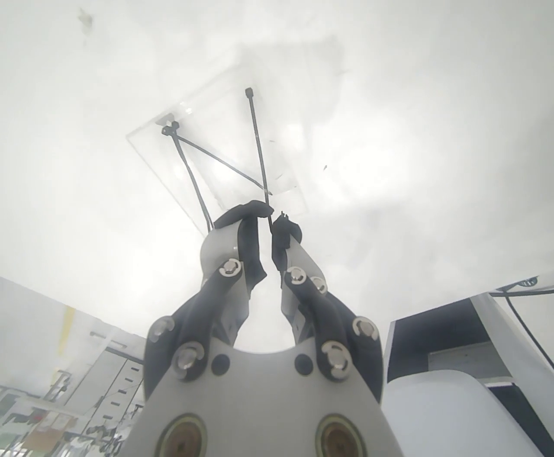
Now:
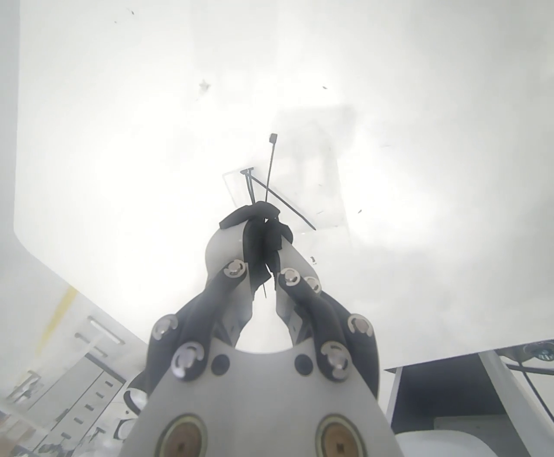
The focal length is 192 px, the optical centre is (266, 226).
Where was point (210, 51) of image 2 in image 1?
out of view
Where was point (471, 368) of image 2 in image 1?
[461, 308]
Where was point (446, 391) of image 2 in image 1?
[437, 330]
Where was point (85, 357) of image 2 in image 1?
[105, 350]
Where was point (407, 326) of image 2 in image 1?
[391, 283]
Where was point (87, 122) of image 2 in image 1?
out of view
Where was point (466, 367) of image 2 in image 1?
[456, 309]
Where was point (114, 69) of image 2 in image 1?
out of view
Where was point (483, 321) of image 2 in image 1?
[469, 267]
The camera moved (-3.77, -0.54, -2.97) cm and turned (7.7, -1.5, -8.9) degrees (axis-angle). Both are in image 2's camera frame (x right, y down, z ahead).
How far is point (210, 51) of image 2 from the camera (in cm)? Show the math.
In image 1: out of view, so can't triangulate
Depth: about 16.6 cm
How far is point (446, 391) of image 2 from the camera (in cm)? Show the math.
In image 1: (437, 330)
Lens distortion: small
Without the rotation = (437, 330) rotated by (-7.7, 1.5, 8.9) degrees = (441, 399)
Parallax in y = 399 - 391 = 8 px, too small to triangulate
Depth: about 46.4 cm
